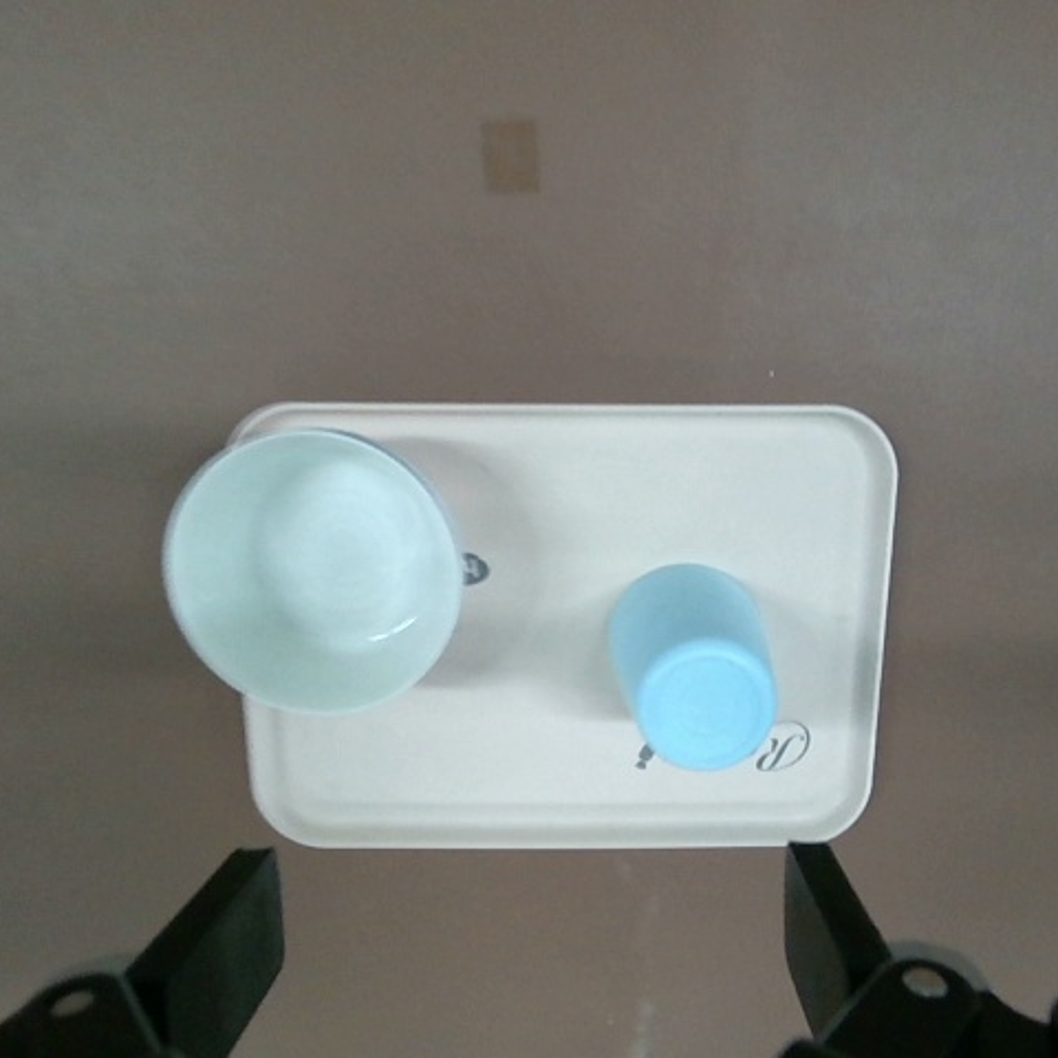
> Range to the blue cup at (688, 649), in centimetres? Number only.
33.4
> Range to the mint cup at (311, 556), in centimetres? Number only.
38.5
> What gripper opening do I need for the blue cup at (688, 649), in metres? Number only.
0.061
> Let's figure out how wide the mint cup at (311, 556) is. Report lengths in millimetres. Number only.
122
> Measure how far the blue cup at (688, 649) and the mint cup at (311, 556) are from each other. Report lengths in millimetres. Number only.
176
